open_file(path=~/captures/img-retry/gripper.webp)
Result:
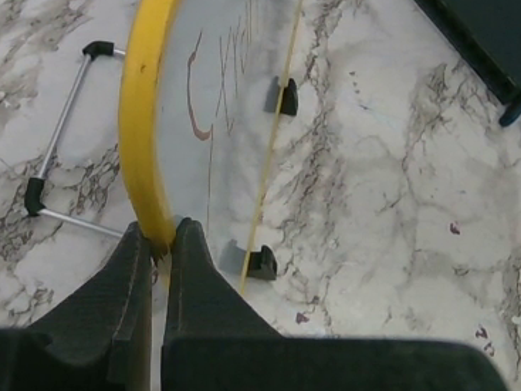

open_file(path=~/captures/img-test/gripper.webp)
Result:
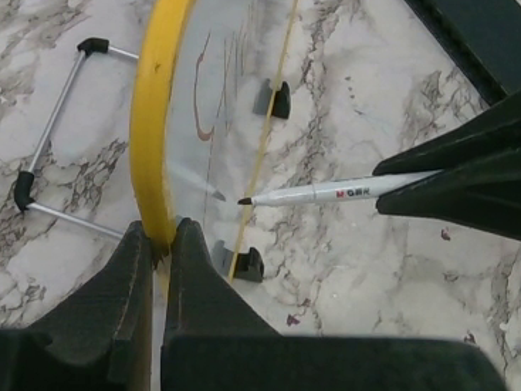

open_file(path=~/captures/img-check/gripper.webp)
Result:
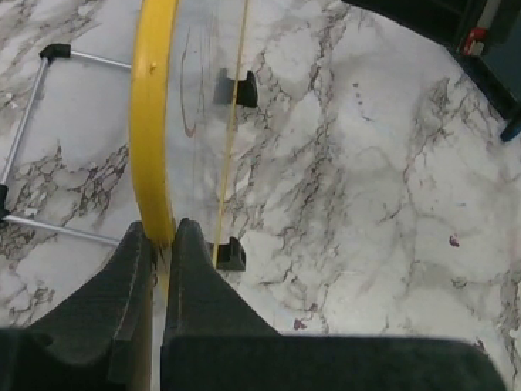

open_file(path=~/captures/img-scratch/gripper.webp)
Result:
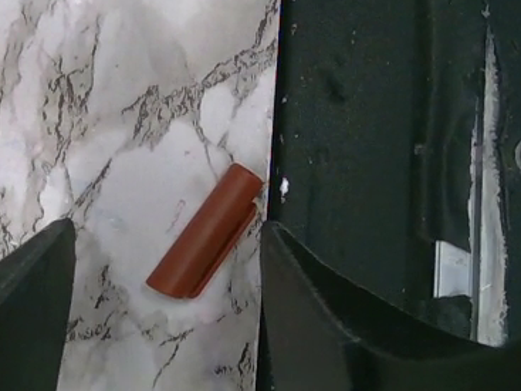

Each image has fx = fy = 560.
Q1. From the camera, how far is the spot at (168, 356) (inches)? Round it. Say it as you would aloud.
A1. Six inches

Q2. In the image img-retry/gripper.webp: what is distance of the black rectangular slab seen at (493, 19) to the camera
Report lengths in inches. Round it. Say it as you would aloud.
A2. Twenty-one inches

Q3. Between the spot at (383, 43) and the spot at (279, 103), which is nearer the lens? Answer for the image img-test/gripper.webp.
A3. The spot at (279, 103)

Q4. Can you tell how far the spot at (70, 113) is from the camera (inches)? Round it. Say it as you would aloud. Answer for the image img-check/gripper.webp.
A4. Sixteen inches

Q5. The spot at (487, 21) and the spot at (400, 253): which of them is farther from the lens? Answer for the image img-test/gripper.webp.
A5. The spot at (487, 21)

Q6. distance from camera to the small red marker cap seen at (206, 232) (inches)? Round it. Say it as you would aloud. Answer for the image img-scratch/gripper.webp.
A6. Six inches

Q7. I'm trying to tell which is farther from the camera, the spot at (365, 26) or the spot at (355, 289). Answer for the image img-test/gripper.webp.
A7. The spot at (365, 26)

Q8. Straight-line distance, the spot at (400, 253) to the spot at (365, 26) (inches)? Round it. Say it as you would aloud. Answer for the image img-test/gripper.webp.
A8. Nine inches

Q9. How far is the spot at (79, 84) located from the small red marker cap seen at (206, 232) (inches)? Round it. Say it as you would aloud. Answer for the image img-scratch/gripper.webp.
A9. Two inches

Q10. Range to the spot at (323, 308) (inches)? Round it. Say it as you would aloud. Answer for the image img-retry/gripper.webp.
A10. Fifteen inches

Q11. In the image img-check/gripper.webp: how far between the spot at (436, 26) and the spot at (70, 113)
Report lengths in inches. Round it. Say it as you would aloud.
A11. Ten inches

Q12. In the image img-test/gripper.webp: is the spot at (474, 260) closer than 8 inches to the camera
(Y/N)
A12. N

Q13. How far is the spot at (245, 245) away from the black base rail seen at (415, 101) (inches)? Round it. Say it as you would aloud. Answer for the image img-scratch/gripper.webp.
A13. Three inches

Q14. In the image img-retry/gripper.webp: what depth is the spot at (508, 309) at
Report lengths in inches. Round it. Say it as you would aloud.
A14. Seventeen inches

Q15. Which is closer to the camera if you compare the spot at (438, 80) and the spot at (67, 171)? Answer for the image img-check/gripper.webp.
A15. The spot at (67, 171)

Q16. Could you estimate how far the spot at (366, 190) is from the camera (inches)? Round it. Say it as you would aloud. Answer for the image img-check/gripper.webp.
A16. Eighteen inches

